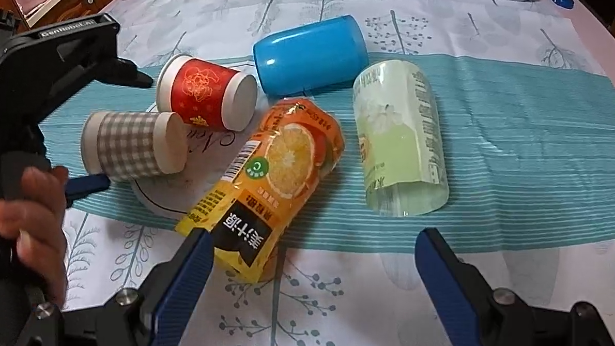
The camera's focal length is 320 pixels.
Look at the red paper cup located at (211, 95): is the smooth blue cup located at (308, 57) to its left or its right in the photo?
right

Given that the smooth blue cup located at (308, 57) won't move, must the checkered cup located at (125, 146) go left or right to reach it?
right

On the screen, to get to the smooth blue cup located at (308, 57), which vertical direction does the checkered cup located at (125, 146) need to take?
up

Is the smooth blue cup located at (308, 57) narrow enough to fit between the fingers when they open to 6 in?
yes

